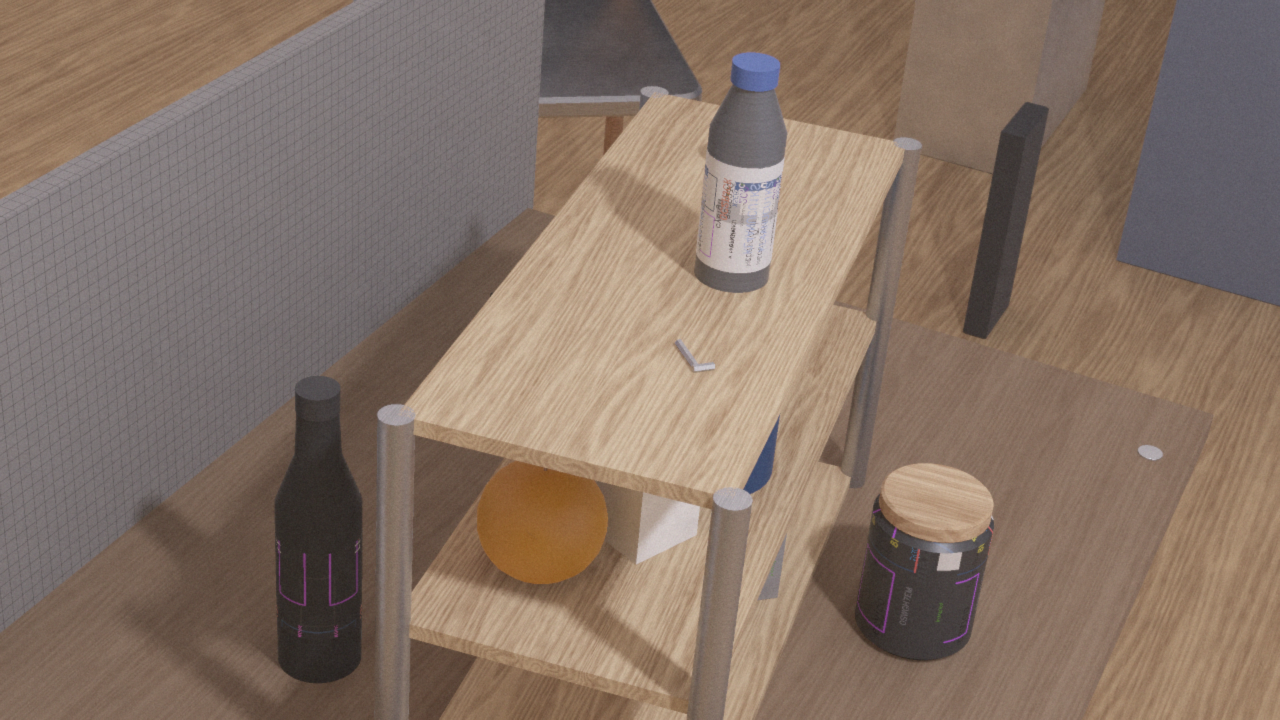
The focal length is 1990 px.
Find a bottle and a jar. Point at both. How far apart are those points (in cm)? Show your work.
Bottle: pixel (318, 545), depth: about 135.3 cm
Jar: pixel (924, 561), depth: about 143.7 cm
Gap in the image plane: about 42.4 cm
Depth gap = 143.7 - 135.3 = 8.4 cm
Straight-line distance = sqrt(gap in the image plane^2 + depth gap^2) = sqrt(42.4^2 + 8.4^2) = 43.2 cm
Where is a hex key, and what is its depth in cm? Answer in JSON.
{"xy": [692, 360], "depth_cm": 121.9}
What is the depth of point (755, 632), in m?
1.487
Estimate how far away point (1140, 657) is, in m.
2.467
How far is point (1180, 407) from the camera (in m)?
1.825
